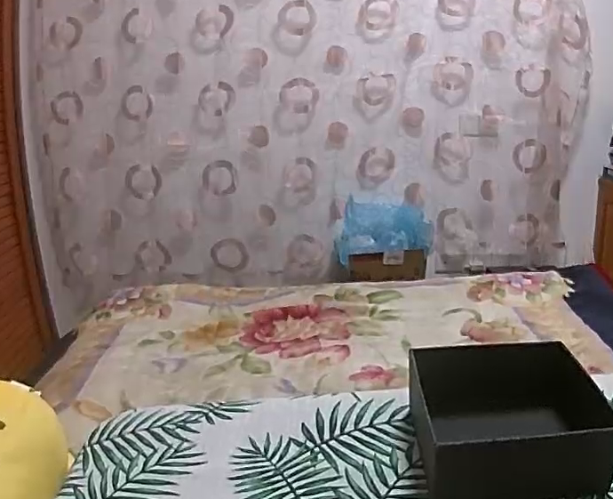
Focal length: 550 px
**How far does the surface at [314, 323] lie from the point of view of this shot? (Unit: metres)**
1.330 m

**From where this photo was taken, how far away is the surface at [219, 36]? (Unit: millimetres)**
2060 mm

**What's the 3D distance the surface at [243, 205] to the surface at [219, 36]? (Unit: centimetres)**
70.3 cm

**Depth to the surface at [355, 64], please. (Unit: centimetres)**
210.4 cm

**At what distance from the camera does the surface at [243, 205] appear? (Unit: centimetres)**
221.9 cm

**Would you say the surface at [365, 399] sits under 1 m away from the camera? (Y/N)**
Y

